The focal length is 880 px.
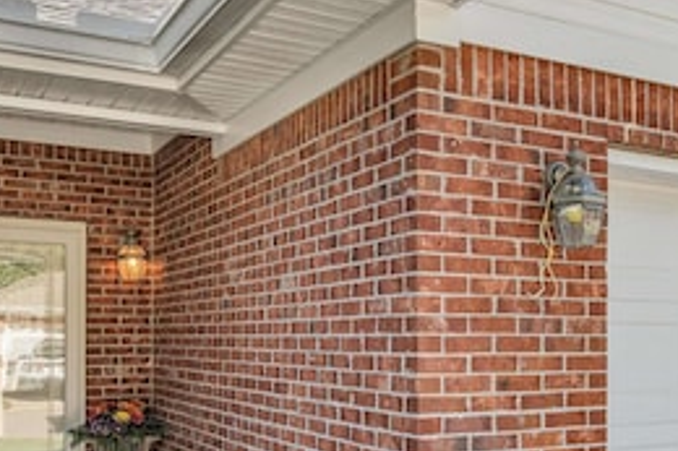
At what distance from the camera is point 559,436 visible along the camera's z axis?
3.30 meters

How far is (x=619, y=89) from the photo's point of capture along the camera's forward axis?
11.9 feet

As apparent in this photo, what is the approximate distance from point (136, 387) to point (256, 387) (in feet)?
7.74

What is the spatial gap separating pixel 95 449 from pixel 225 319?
1.93m

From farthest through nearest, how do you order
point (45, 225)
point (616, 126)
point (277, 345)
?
point (45, 225)
point (277, 345)
point (616, 126)

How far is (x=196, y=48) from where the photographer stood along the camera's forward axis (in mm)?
4081

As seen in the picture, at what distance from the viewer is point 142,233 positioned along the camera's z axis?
6762 mm

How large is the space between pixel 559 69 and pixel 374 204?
91 centimetres

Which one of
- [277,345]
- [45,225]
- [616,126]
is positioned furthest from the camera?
[45,225]

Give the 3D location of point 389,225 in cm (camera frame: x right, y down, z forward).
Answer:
(20, 1, 333)

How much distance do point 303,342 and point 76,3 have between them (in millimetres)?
2139

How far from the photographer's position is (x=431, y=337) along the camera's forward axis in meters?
3.11

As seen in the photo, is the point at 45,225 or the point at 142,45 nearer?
the point at 142,45

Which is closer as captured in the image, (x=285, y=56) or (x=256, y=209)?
(x=285, y=56)

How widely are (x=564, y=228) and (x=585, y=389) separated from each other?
0.67 m

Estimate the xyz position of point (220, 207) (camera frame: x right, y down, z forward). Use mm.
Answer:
(-677, -89, 5323)

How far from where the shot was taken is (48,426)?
6472 mm

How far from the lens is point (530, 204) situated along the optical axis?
11.0 ft

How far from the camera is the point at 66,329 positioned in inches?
259

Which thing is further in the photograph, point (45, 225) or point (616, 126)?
point (45, 225)

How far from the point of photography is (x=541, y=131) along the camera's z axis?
11.2 ft

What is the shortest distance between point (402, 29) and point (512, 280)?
100cm

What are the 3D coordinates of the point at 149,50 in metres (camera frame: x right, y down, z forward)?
(-0.85, -0.79, 4.35)
